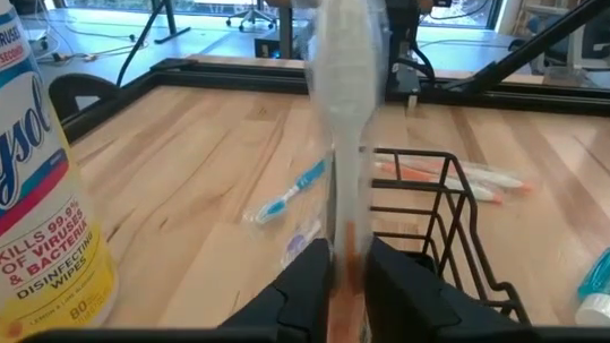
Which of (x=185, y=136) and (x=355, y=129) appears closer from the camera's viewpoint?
(x=355, y=129)

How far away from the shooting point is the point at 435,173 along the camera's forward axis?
39.0 cm

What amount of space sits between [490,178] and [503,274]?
0.461 feet

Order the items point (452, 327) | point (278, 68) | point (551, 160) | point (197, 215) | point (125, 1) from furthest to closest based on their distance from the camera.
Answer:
point (125, 1) → point (278, 68) → point (551, 160) → point (197, 215) → point (452, 327)

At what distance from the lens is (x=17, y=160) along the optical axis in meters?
0.164

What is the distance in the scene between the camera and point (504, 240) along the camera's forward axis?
0.301m

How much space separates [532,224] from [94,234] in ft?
1.133

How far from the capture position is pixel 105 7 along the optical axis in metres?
4.372

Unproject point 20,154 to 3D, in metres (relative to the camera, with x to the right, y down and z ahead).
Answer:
(-0.126, -0.007, 0.165)

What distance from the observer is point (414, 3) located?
1.636 ft

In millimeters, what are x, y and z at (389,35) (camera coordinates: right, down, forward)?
(121, -192, 524)

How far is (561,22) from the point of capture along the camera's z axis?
47.8 cm

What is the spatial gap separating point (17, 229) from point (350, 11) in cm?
17.4

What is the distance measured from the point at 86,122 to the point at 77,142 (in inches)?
1.43

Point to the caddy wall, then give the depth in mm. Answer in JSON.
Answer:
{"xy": [454, 225], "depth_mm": 209}

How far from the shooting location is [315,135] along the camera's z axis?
0.469 m

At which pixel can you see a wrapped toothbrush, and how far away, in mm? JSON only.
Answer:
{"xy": [345, 116], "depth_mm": 99}

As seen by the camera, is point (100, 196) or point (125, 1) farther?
point (125, 1)

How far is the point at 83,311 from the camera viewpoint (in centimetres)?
21.1
